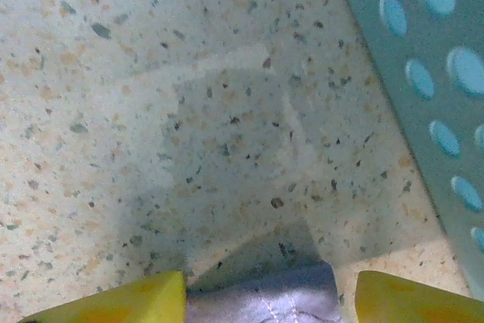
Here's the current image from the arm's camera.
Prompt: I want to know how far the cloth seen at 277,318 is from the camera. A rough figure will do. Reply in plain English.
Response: From the lens, the cloth seen at 277,318 is about 9 cm away.

